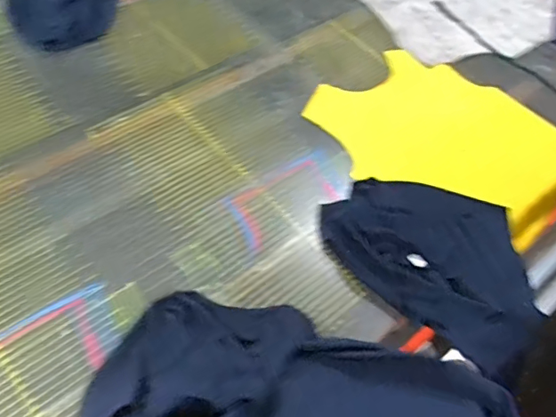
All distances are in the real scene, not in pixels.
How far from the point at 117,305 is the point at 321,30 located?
66.3 cm

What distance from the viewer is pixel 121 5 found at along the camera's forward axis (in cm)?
104.2

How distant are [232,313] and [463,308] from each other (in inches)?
11.73

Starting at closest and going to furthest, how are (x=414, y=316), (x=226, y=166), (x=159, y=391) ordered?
(x=159, y=391) < (x=414, y=316) < (x=226, y=166)

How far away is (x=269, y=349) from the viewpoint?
0.609 m

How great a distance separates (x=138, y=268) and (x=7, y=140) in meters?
0.306

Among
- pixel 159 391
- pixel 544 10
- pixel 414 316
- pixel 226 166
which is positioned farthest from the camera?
pixel 544 10

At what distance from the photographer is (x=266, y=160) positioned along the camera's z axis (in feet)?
2.738

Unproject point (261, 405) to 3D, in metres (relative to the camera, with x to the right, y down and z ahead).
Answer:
(-0.015, 0.191, 0.512)

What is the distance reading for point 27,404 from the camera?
23.50 inches

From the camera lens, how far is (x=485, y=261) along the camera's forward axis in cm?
73.9

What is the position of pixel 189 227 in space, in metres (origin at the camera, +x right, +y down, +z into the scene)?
(-0.125, 0.027, 0.756)

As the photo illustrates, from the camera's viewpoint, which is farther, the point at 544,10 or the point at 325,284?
the point at 544,10

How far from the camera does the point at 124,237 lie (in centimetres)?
73.2

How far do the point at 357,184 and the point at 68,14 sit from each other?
0.651 metres

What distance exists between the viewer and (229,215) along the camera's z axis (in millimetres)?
771

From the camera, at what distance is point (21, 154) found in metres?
0.800

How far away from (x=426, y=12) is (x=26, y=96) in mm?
817

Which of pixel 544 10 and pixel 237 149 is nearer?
pixel 237 149

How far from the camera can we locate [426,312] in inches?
26.54

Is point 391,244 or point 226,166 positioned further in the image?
point 226,166

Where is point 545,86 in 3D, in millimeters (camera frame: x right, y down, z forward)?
(544, -248, 1042)

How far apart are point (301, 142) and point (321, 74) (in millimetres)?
221
